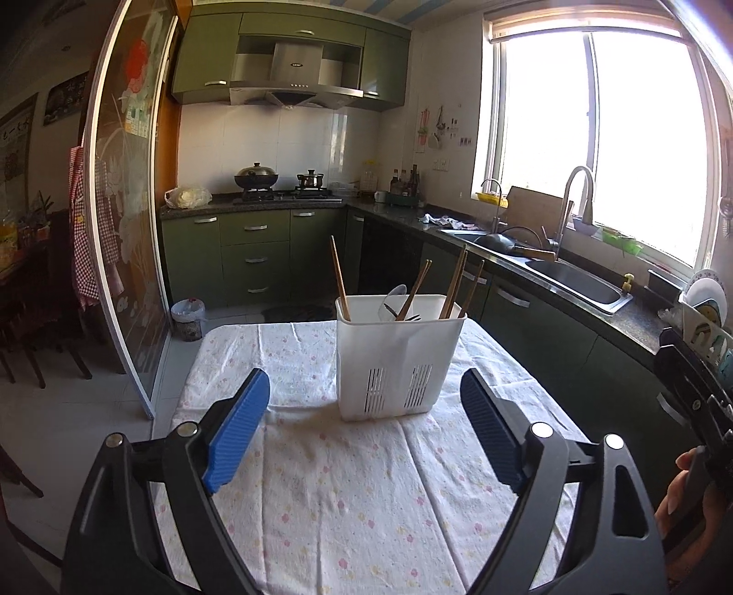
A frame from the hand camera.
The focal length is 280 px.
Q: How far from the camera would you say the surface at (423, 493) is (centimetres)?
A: Around 25.5 cm.
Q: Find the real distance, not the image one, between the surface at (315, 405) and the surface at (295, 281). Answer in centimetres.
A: approx 169.6 cm
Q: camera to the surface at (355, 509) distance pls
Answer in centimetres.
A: Roughly 23.4 cm.
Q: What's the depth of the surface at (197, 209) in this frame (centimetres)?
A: Maybe 147.5 cm.
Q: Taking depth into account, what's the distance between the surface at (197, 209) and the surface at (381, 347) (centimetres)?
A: roughly 170.0 cm
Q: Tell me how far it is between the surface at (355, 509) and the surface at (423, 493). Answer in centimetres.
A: Just about 7.8 cm.
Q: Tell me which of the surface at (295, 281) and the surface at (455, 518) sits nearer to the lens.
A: the surface at (455, 518)
